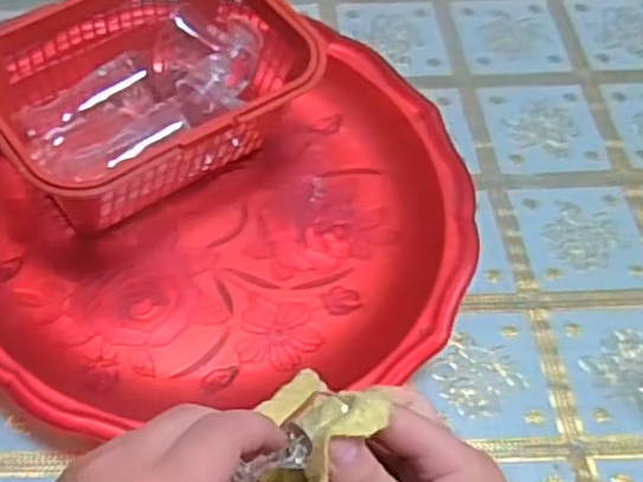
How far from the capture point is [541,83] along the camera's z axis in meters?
0.654

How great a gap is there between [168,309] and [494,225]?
0.796ft

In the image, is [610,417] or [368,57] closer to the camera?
[610,417]

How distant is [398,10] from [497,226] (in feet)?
0.750

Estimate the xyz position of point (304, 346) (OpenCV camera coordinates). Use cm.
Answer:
(-1.3, 6.8, 46.7)

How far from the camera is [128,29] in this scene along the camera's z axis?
519 mm

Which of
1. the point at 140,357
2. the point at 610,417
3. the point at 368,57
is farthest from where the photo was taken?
the point at 368,57

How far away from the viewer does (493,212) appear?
22.26 inches

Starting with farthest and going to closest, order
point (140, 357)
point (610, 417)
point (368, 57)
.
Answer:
1. point (368, 57)
2. point (610, 417)
3. point (140, 357)

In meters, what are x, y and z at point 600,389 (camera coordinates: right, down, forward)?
(0.170, 0.096, 0.500)

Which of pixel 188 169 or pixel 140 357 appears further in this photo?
pixel 188 169

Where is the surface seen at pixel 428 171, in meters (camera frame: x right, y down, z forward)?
(0.068, -0.046, 0.534)

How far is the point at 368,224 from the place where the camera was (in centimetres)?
52.4

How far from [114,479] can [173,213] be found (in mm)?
295

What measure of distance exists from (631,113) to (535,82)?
74mm

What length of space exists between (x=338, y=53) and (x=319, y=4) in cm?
11.4

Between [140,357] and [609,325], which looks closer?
[140,357]

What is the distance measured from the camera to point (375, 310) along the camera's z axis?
0.483m

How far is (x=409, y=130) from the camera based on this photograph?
0.551m

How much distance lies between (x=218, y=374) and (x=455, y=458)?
0.177 meters

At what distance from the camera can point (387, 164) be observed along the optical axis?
548mm

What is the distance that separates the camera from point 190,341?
452mm

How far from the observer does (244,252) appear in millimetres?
499
